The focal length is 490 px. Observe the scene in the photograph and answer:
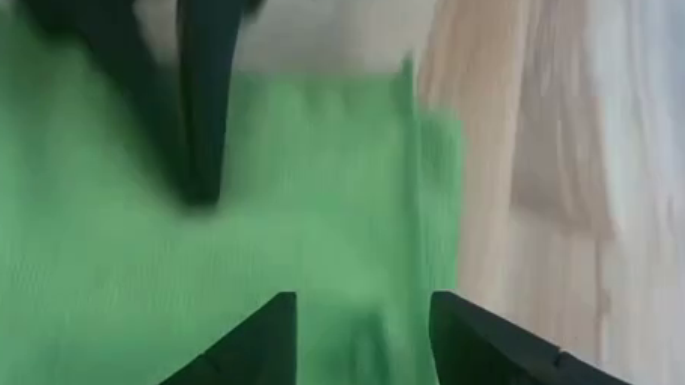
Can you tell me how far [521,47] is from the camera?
0.747 ft

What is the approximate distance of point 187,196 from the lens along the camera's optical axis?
148mm

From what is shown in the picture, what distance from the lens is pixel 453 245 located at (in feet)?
0.525

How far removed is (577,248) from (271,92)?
0.397 feet

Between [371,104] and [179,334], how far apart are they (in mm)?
109

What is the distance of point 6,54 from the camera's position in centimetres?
16.5

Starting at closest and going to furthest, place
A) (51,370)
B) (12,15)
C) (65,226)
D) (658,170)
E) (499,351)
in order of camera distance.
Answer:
1. (499,351)
2. (51,370)
3. (65,226)
4. (12,15)
5. (658,170)

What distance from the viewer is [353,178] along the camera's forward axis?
169 millimetres

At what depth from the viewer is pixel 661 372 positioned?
14.8 cm

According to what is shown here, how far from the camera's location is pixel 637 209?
0.605 ft

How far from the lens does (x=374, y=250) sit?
0.154 m

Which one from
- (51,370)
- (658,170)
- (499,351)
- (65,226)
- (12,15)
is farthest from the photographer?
(658,170)

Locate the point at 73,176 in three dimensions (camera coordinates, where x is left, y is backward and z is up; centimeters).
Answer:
(8.3, -14.7, 0.5)

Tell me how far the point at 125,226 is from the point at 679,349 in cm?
17.4

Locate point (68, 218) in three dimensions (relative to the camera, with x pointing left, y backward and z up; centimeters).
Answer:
(8.0, -13.9, -0.8)

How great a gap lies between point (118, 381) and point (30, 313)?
31 mm

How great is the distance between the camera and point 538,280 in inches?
6.28

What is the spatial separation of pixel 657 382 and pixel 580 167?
0.263ft

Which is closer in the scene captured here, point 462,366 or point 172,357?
point 462,366

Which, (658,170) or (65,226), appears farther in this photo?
(658,170)

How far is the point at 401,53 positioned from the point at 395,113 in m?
0.038

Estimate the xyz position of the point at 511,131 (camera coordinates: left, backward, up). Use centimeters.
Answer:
(-6.6, -19.6, 2.3)

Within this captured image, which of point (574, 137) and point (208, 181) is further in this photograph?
point (574, 137)
